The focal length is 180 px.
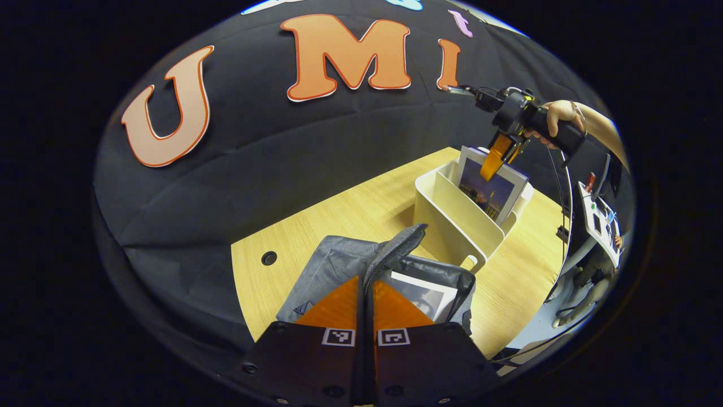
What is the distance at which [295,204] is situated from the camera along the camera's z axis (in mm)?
575

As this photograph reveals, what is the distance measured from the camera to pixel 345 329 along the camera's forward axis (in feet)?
0.242

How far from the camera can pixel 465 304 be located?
0.905 feet

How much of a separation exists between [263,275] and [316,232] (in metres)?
0.231

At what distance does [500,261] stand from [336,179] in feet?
1.960

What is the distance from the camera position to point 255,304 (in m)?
0.376

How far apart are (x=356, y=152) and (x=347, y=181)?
13.0 centimetres

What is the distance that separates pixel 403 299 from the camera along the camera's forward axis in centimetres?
10.7

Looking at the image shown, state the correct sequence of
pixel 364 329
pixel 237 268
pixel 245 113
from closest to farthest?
pixel 364 329 < pixel 245 113 < pixel 237 268

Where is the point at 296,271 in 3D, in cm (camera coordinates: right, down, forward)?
(-17.9, 20.1, 45.5)

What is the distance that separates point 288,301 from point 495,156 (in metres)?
0.576

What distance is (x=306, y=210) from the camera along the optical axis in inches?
24.67

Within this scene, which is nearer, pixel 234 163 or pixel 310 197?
pixel 234 163

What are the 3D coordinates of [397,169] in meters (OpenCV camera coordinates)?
(0.155, -0.181, 0.733)

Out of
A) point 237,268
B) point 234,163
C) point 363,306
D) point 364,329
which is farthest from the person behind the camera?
point 237,268

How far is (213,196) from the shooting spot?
37.5 cm

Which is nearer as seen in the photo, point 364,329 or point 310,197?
point 364,329

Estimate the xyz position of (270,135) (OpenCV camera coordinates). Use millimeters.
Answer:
(-217, -196, 365)

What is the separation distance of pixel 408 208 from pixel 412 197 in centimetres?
5.7

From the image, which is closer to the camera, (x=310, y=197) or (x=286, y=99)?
(x=286, y=99)

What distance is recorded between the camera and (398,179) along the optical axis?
27.03 inches

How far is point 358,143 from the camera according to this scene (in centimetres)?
53.4

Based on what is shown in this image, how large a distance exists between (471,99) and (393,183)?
0.679 meters
